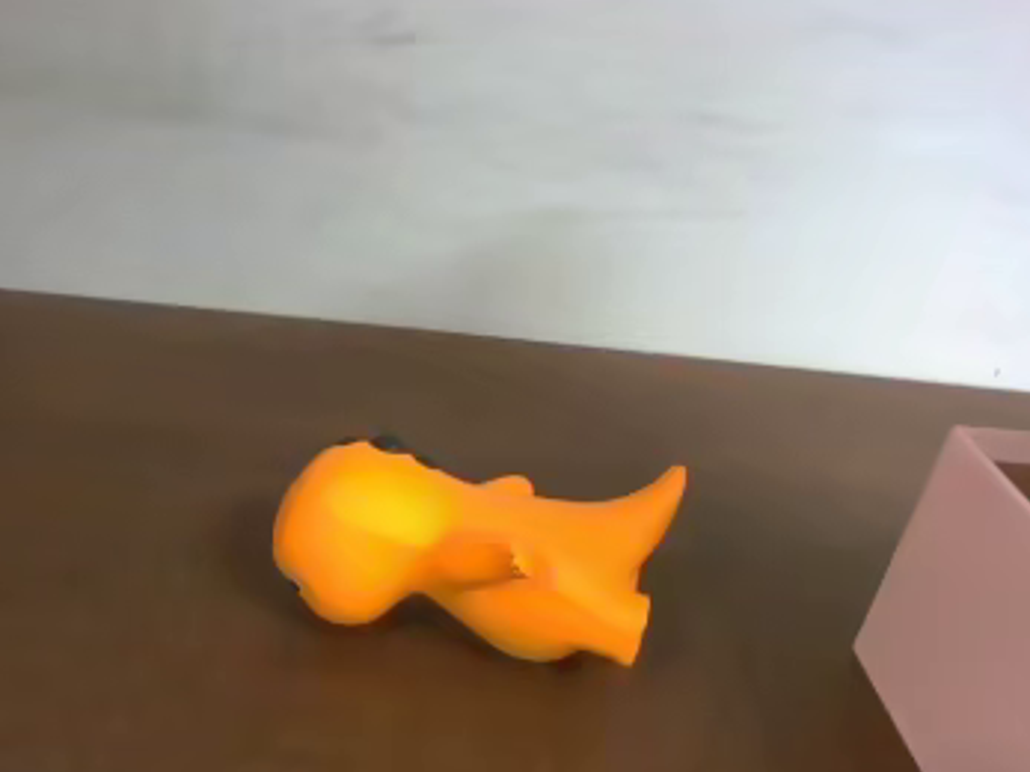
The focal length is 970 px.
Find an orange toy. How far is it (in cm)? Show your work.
Pixel: (523, 562)
Opposite edges: (274, 532), (640, 567)
Apparent size = √((640 - 274)² + (567 - 532)²) = 368 px
Physical size ≈ 13.0 cm
Distance from the camera = focal length × physical size / apparent size = 970 × 13.0 / 368 = 34.3 cm
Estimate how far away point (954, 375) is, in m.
0.624
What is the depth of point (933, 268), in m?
0.588
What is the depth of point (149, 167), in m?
0.575
